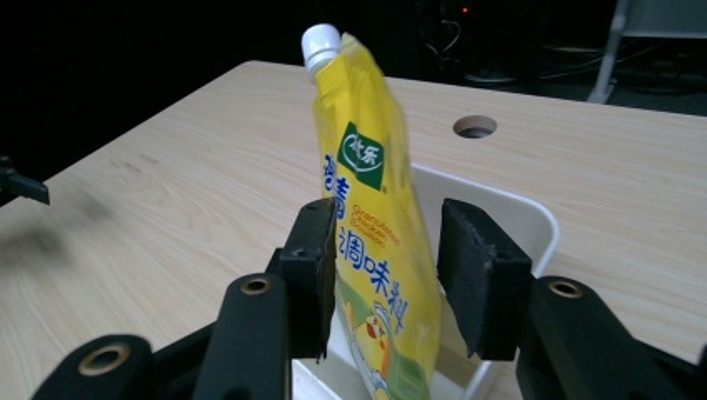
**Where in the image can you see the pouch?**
<376, 207>

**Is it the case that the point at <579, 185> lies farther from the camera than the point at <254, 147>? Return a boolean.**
false

